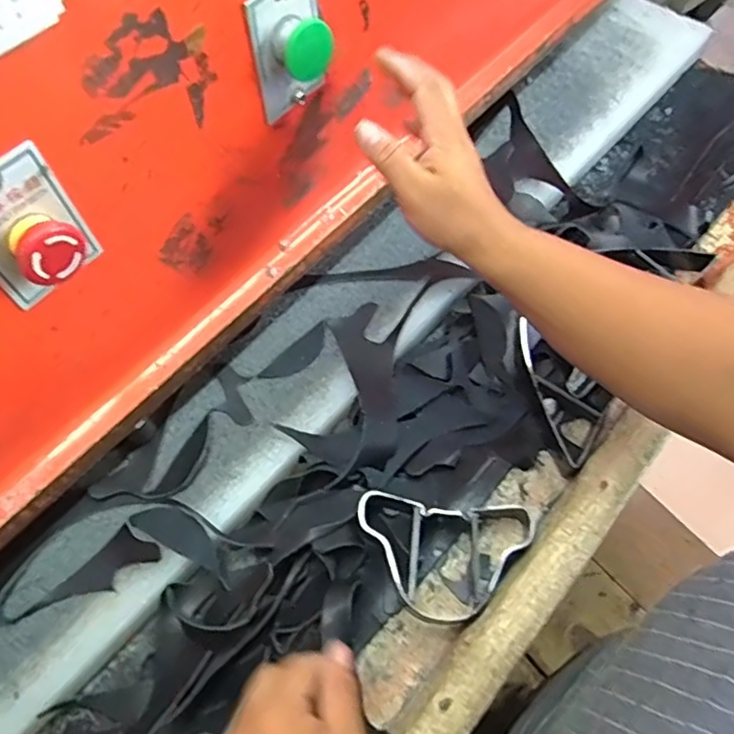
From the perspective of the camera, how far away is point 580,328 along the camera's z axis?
16.21 inches

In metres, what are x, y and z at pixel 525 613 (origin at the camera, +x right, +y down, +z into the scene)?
(0.112, 0.174, 0.435)

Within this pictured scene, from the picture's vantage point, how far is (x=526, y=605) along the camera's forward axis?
1.437ft

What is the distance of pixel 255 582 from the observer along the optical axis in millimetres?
479

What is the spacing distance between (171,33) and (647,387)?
36.1 centimetres

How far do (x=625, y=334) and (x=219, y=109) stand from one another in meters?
0.303

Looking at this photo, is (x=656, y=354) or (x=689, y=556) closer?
(x=656, y=354)

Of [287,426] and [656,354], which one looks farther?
[287,426]

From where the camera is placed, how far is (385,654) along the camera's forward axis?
1.513 ft

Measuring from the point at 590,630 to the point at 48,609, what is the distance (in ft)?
3.584

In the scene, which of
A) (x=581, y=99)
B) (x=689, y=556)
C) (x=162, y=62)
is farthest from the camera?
(x=689, y=556)

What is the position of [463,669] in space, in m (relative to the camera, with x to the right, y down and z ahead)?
(0.066, 0.207, 0.420)

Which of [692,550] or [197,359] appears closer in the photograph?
[197,359]

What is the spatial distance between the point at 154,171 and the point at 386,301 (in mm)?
255

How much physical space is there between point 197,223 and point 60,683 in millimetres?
348

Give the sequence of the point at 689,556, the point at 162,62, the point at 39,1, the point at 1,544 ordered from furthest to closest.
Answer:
1. the point at 689,556
2. the point at 1,544
3. the point at 162,62
4. the point at 39,1

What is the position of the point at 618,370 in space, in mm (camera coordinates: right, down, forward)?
(168, 2, 411)

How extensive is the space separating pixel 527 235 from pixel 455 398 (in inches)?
7.16

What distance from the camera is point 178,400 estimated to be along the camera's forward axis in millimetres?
543

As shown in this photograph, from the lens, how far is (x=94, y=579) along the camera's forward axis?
47.3cm

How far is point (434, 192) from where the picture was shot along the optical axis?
40.6 centimetres

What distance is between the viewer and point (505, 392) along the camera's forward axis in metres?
0.556

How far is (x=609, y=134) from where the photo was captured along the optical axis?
689 mm
